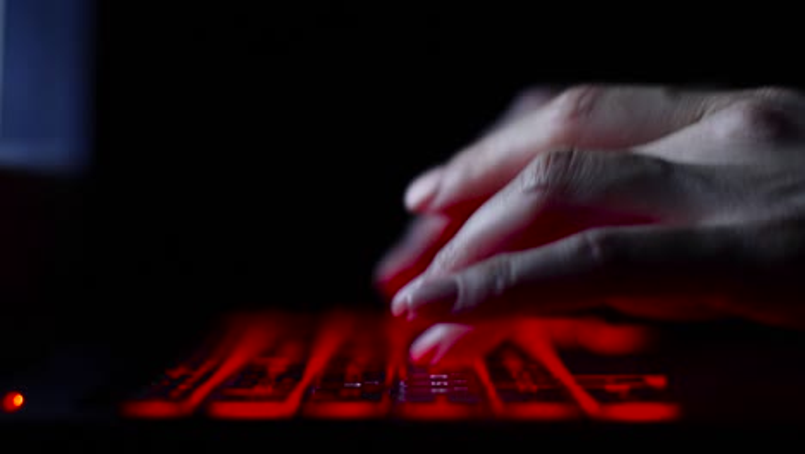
The distance between the camera and the keyboard comes out to 8.2 inches.
